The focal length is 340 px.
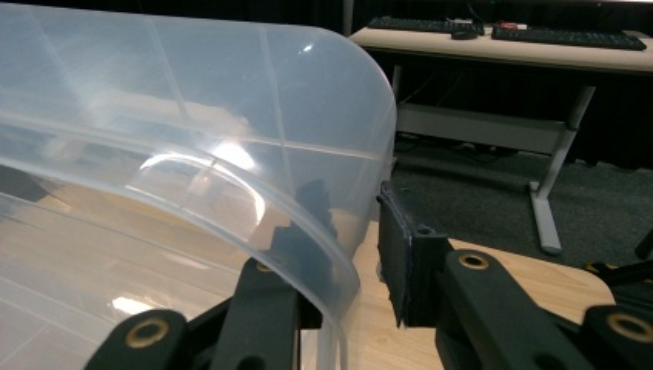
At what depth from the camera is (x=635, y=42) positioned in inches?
41.89

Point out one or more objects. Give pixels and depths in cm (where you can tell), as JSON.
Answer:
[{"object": "keyboard", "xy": [570, 36], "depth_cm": 113.0}, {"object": "clear lid wall", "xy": [339, 154]}]

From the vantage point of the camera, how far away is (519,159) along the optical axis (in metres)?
1.918

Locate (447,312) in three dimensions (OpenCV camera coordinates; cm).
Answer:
(2.5, 2.7, 7.0)

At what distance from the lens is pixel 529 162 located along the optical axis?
189.7 cm

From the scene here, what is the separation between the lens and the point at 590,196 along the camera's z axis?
65.19 inches

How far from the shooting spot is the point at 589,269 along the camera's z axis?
1.245 meters

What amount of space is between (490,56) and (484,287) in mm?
1088

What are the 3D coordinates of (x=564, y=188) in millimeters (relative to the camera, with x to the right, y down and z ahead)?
(1221, 20, 1703)

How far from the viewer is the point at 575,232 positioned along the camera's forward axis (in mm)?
1442

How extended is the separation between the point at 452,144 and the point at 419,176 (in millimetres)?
398

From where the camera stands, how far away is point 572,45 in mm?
1057

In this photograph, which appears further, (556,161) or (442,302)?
(556,161)

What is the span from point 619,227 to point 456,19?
1.165 meters

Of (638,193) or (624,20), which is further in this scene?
(638,193)

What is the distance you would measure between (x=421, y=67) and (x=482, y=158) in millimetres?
1104

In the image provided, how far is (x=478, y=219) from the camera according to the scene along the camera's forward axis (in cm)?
149.9

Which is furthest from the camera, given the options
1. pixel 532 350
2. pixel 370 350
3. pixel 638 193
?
pixel 638 193
